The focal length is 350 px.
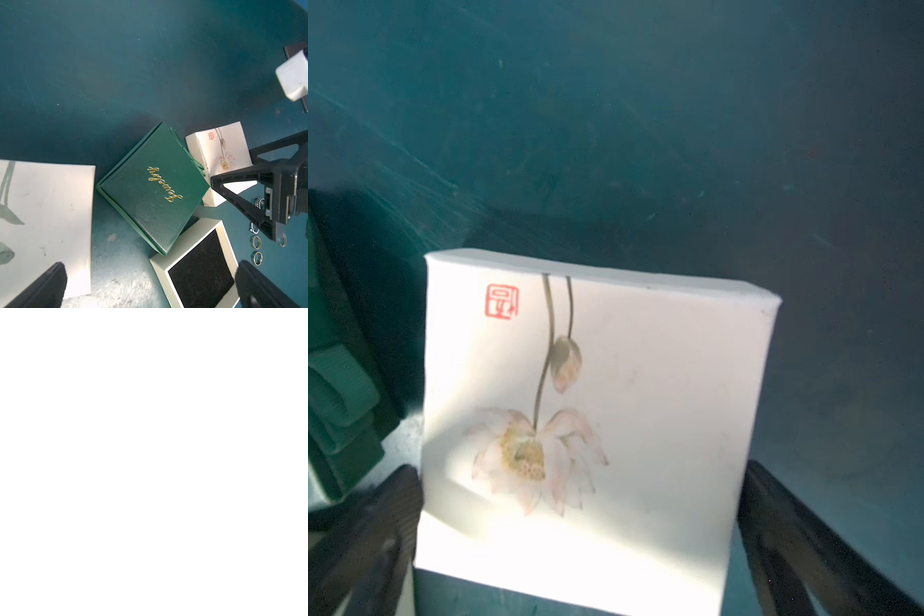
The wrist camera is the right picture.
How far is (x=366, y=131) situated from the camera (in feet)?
0.32

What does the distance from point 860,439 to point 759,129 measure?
0.09m

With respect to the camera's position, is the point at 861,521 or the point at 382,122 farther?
the point at 861,521

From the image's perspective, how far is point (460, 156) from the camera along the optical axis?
0.324 feet

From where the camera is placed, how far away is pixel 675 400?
85 millimetres

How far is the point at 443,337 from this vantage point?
7.9cm

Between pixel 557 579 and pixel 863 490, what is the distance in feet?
0.32

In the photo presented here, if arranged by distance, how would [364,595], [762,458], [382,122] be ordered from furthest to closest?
[762,458] → [382,122] → [364,595]

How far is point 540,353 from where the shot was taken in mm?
81

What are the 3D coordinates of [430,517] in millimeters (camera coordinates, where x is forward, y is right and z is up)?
(84, -48, -50)

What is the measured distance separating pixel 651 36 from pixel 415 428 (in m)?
0.14

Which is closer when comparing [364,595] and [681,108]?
[364,595]

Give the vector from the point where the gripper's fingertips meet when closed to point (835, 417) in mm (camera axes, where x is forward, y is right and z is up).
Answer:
(21, 74, 18)

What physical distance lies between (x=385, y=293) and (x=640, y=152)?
0.296 feet

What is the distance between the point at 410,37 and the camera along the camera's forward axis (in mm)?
93

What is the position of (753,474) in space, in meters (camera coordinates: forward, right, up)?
(0.093, 0.033, -0.039)

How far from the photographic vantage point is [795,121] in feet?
0.34

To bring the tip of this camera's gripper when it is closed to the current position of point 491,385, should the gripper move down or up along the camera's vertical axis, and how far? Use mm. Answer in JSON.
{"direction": "up", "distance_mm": 31}

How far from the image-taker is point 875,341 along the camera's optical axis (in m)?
0.11

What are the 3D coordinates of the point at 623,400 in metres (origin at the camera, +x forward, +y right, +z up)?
(0.084, 0.001, -0.020)

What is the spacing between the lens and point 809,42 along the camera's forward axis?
10.0 centimetres

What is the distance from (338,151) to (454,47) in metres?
0.05

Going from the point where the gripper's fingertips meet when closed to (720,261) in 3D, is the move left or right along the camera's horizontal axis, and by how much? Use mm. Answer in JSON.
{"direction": "right", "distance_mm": 39}

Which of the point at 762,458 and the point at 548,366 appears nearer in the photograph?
the point at 548,366

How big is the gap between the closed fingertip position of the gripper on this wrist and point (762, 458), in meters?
0.06

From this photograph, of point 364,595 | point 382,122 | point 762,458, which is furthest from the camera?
point 762,458

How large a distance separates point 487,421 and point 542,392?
1.6 centimetres
